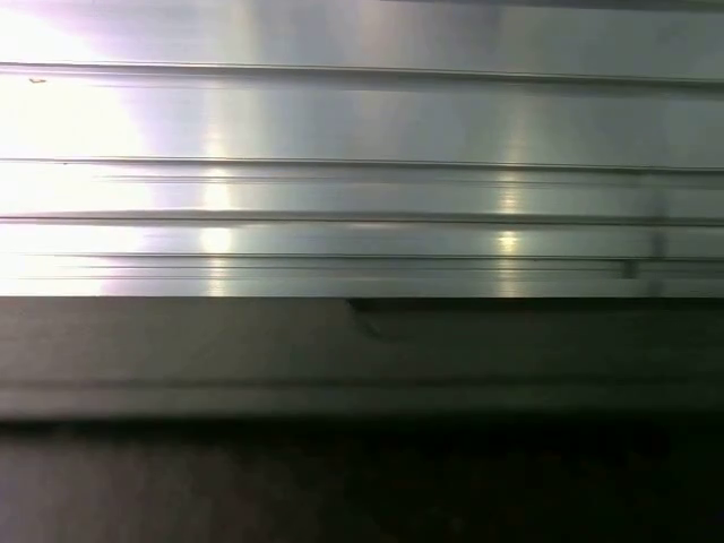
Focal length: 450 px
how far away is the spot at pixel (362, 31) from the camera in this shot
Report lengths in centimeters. 18.6
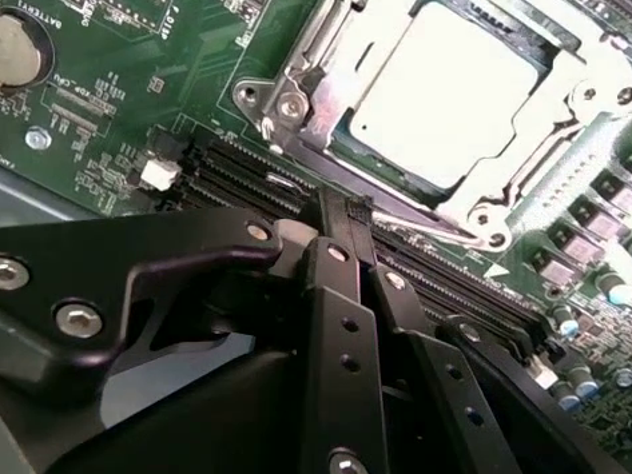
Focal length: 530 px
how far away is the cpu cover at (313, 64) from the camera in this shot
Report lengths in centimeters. 14.8
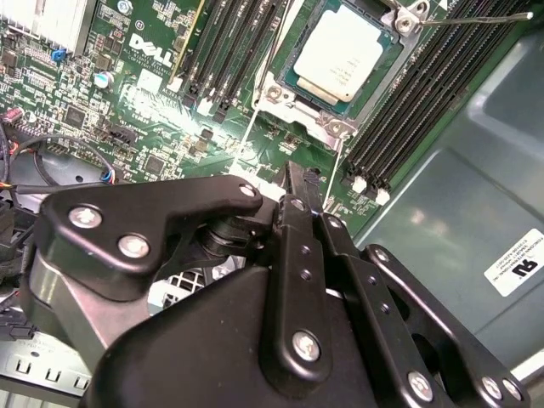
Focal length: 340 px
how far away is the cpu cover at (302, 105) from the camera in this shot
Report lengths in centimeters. 21.3
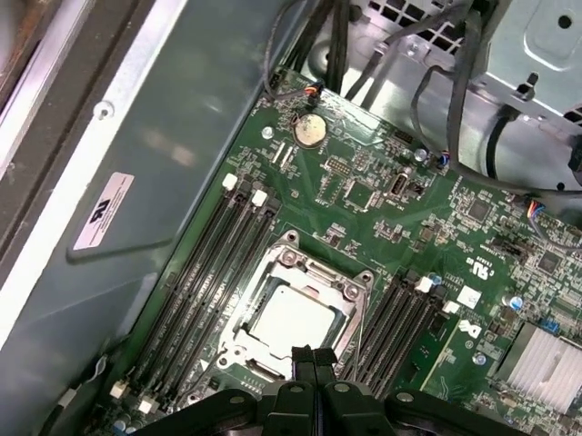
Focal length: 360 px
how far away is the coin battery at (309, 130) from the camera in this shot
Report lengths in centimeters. 22.9
